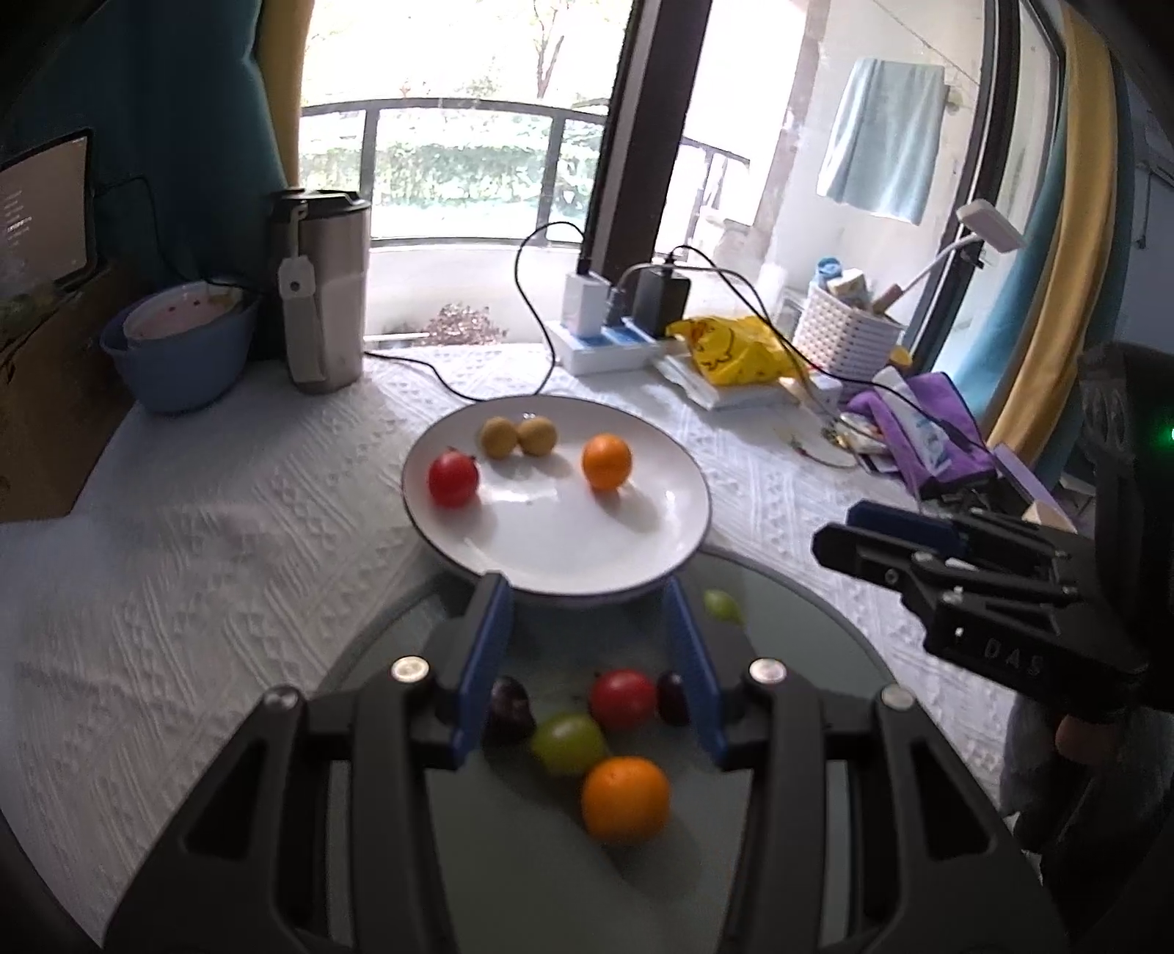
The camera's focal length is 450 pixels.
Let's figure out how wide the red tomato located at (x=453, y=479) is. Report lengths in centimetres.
Probably around 3.0 cm.

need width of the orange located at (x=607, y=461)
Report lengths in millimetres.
Somewhere near 32 mm.

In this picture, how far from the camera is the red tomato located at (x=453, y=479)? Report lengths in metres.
Approximately 0.241 m.

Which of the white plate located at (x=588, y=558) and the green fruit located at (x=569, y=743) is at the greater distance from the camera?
The white plate lies farther out.

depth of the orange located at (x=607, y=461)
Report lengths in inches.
About 10.8 in from the camera.

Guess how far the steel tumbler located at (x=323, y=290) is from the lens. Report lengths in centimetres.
It's roughly 27.2 cm from the lens.

